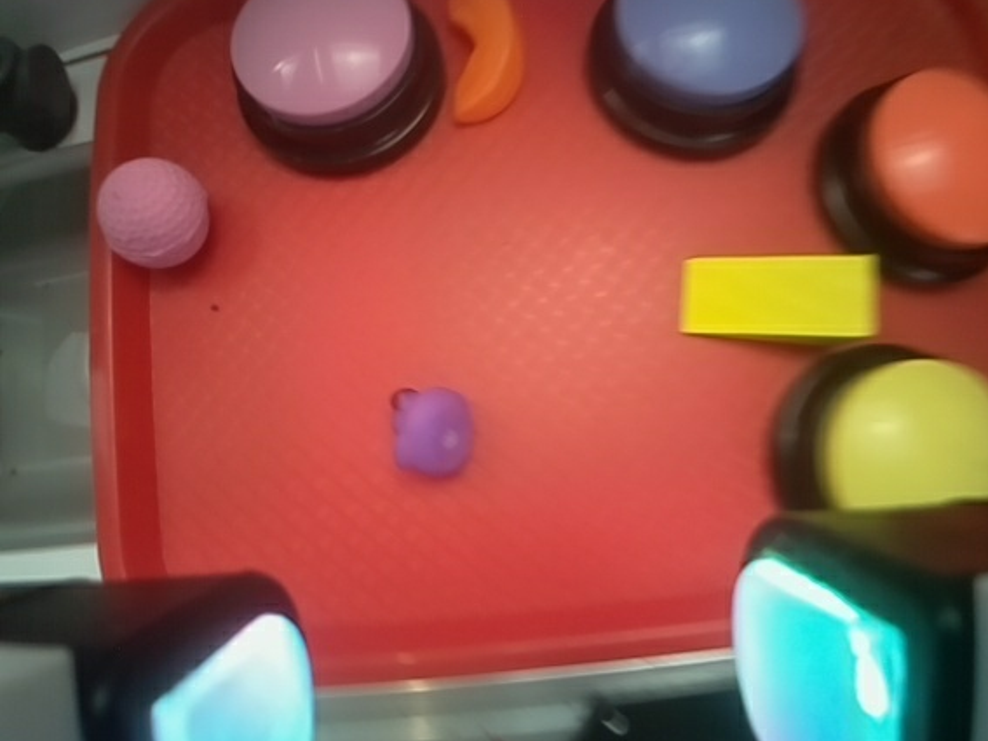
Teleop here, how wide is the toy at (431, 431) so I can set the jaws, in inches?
1.1 inches
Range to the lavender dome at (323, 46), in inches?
8.1 inches
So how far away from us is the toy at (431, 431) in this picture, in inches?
7.9 inches
